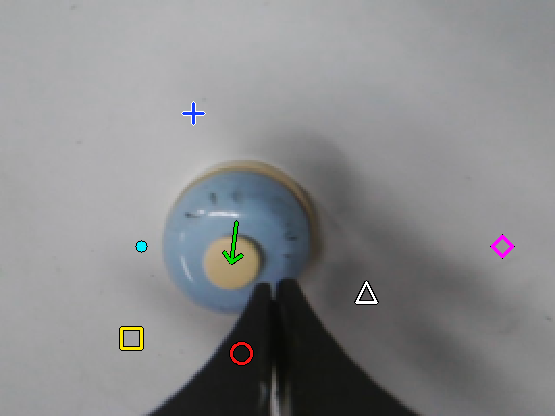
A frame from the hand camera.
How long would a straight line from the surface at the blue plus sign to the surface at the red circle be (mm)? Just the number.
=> 121
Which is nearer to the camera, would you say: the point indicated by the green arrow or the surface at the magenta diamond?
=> point indicated by the green arrow
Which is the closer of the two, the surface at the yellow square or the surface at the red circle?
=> surface at the red circle
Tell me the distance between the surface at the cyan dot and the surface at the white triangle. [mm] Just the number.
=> 103
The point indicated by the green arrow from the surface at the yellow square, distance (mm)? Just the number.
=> 83
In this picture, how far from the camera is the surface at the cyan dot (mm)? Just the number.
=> 189
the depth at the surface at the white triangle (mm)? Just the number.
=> 194
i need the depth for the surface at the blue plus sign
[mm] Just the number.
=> 177
